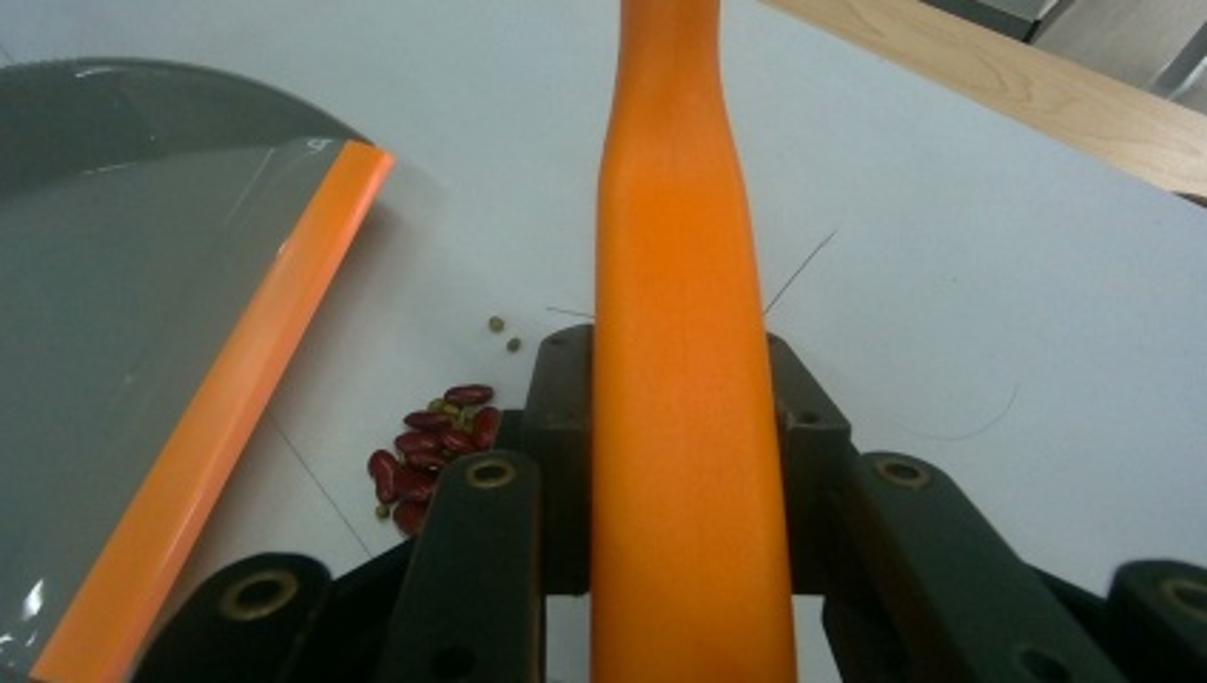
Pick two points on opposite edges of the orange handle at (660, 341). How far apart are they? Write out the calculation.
Actual span ≈ 2.3 cm
Endpoints: (596, 341), (764, 341)
Apparent span = 764 − 596 = 168 px
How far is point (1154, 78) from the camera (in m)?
1.29
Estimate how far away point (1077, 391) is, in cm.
19.3
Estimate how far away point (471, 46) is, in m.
0.29
